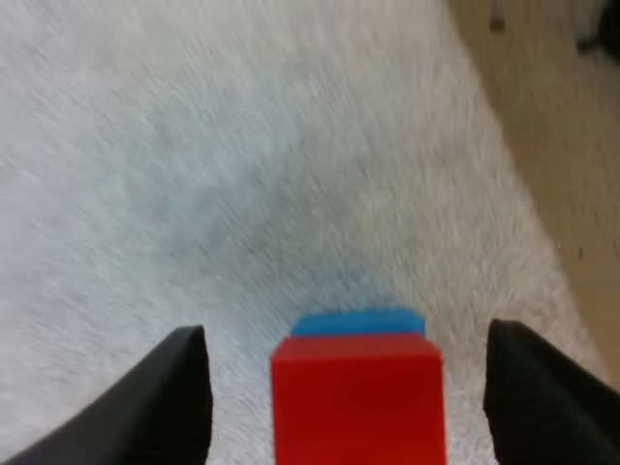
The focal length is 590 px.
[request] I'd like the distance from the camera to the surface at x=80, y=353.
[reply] 20.9 centimetres from the camera.
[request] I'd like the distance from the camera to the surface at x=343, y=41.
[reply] 20.7 centimetres from the camera.
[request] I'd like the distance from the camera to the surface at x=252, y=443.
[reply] 21.0 centimetres from the camera.
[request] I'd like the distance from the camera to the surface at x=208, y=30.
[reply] 20.5 centimetres from the camera.
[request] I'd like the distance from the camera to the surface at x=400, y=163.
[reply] 21.0 centimetres from the camera.
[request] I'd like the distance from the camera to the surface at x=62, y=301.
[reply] 20.8 centimetres from the camera.
